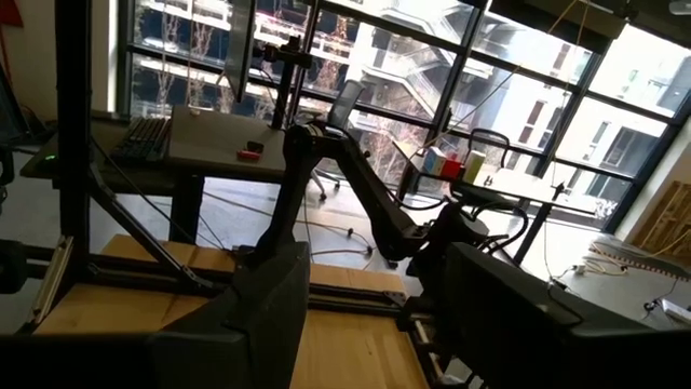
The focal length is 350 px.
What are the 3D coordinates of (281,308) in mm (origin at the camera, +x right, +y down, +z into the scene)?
(-15, 24, 74)

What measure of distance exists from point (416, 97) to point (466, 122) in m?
0.71

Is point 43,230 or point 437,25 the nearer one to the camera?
point 43,230

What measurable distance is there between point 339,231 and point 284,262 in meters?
2.92

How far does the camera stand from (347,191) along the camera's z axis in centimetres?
381.5

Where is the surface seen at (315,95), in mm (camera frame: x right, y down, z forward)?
(-392, -1064, 3746)

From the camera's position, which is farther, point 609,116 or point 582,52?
point 609,116

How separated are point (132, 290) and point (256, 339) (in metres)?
0.81

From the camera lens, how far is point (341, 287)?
0.90 m

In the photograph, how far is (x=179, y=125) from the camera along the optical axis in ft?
4.12

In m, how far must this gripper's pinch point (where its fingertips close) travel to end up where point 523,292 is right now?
0.04

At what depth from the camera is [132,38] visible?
3.21m

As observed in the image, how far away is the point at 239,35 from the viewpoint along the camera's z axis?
1.10 metres

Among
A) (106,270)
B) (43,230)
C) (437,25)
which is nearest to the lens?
(106,270)

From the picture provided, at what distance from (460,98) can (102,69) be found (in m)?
3.57

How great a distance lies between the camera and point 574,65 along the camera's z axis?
4.04m

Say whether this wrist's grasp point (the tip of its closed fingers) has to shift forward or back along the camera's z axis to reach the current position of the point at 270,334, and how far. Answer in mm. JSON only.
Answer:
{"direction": "back", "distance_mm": 41}

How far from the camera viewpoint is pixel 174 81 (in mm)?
3415

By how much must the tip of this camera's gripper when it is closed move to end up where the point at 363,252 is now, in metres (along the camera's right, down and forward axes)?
(0.076, 0.437, 2.689)

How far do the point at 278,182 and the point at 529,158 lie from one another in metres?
4.16

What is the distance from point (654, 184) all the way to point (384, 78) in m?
3.96

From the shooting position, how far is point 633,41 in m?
4.04

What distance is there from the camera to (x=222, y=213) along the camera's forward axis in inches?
109.15

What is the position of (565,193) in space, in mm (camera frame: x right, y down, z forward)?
(1847, -10, 3020)

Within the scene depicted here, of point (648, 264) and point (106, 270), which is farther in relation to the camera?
point (648, 264)

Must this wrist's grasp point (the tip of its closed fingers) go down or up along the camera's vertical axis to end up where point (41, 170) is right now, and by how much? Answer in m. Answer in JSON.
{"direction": "up", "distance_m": 0.083}

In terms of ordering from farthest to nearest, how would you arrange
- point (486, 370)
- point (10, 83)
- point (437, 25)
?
point (437, 25) > point (10, 83) > point (486, 370)
